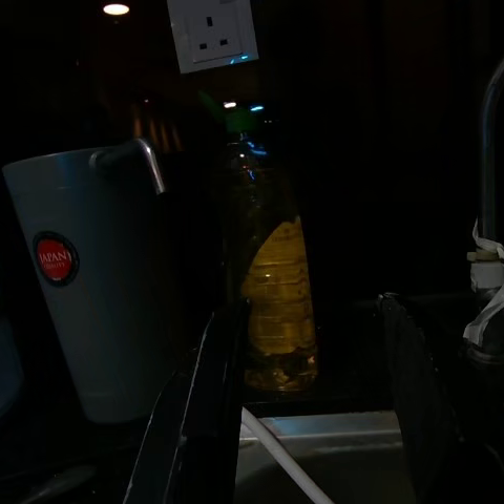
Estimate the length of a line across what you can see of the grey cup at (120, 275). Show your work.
Actual size ~ 11.4 cm
Edge pixels: (45, 300), (174, 259)
Size in pixels = sqrt((174 - 45)**2 + (300 - 259)**2) = 135 px
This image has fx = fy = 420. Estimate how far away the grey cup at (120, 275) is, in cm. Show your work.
Distance = focal length * actual size / size in pixels = 420 * 11.4 / 135 = 35.5 cm
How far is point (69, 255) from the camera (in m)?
0.336
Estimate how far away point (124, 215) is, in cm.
34.6
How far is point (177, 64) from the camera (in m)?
0.423
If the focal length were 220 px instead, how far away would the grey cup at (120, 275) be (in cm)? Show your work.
Distance = focal length * actual size / size in pixels = 220 * 11.4 / 135 = 18.6 cm
